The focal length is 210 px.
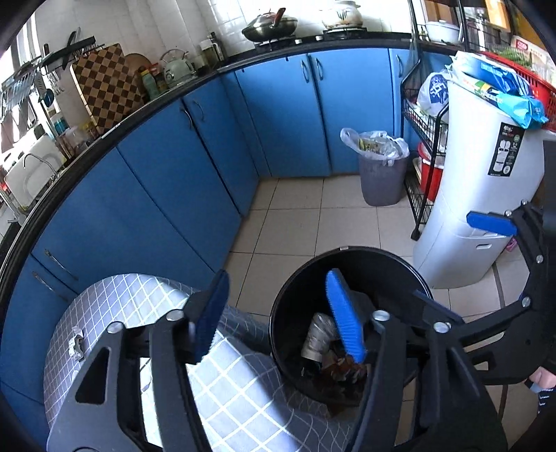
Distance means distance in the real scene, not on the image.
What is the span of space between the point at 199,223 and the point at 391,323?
843 mm

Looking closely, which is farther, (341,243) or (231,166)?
(231,166)

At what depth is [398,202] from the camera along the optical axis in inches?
39.88

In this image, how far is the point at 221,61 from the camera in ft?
3.69

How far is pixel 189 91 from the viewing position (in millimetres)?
709

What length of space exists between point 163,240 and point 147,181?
0.20 m

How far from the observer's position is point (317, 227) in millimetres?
1053

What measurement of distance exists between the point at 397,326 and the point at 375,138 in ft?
3.42

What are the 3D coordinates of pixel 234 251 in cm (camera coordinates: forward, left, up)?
(108.0, 22.3, -14.1)

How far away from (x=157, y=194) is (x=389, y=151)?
935mm

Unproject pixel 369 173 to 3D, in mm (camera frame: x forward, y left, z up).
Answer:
(917, -431, 236)

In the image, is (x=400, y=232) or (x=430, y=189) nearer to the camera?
(x=430, y=189)

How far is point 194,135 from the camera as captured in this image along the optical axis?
0.78 m

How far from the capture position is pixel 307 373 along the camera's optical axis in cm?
34.9

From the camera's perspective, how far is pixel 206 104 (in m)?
0.82

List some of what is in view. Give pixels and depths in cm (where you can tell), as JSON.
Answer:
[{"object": "plastic liner", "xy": [379, 152], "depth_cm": 84.5}, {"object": "white appliance", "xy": [486, 194]}, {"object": "black wire rack", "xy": [420, 139]}, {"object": "small crumpled foil scrap", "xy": [75, 344]}, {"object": "black trash bin", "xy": [409, 267], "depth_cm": 25.3}, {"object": "grey checked tablecloth", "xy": [115, 299], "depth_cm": 25.8}]

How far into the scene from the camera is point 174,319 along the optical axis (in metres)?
0.07

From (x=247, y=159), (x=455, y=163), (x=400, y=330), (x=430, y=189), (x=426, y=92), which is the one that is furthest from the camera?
(x=247, y=159)
